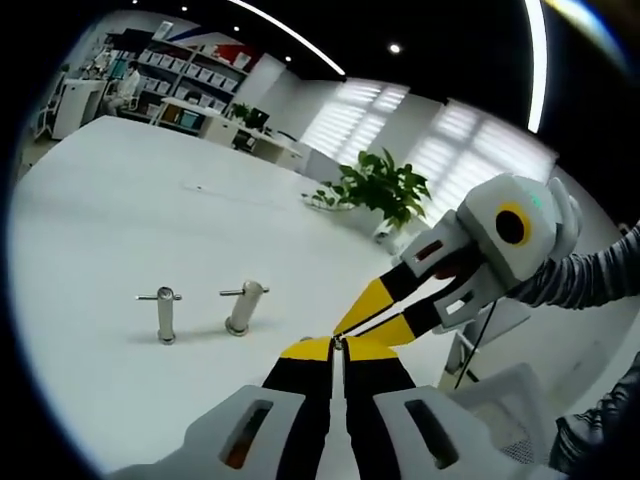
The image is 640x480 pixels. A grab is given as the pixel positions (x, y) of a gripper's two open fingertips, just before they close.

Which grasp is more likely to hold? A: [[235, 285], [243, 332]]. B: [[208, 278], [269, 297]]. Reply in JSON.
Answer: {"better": "A", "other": "slips"}

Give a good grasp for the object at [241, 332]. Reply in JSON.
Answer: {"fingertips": [[201, 309], [270, 308]]}

